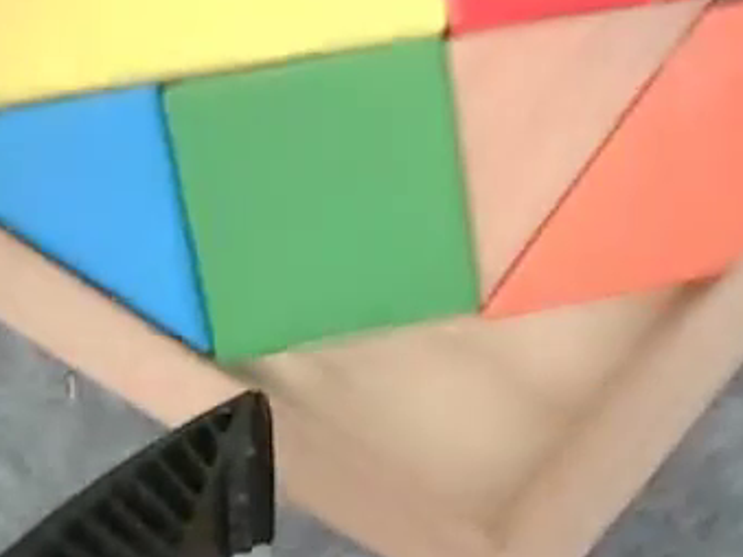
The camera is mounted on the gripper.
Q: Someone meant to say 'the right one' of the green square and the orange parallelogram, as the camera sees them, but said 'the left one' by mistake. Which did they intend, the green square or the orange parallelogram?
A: the orange parallelogram
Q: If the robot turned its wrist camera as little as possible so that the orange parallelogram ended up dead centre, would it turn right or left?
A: right
